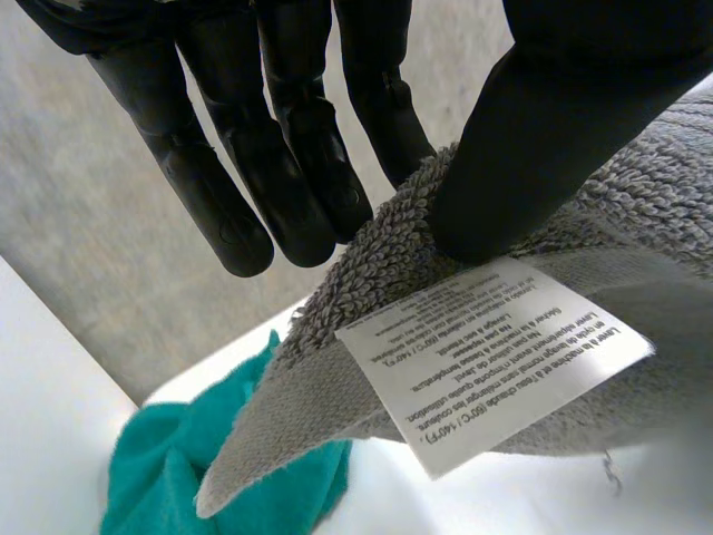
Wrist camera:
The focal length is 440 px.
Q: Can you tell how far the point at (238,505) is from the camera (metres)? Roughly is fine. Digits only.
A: 0.33
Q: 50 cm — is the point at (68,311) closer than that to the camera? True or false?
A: false
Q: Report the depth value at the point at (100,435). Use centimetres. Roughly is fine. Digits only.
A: 54
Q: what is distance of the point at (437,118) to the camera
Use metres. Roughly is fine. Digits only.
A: 0.72
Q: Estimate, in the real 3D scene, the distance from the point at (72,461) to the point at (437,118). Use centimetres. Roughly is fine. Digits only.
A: 68
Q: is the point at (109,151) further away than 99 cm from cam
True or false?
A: false
